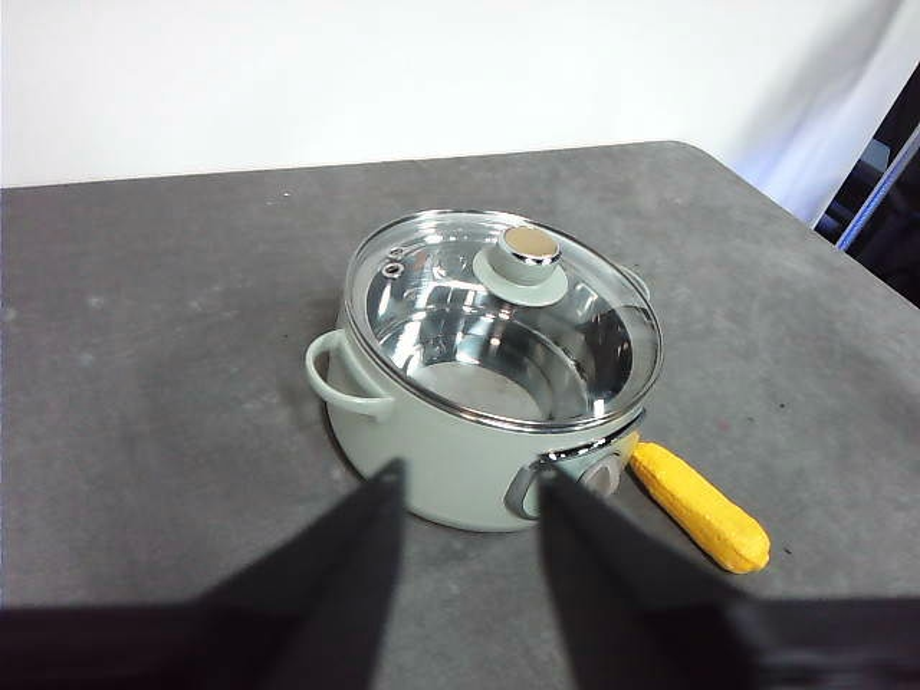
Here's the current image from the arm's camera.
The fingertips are 323 mm off the table.
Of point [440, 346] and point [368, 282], point [440, 346] is lower.
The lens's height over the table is 431 mm.
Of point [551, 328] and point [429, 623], point [551, 328] is higher.
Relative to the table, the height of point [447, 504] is 46 mm.
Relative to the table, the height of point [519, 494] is 77 mm.
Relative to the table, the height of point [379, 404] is 118 mm.
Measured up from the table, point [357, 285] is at 136 mm.
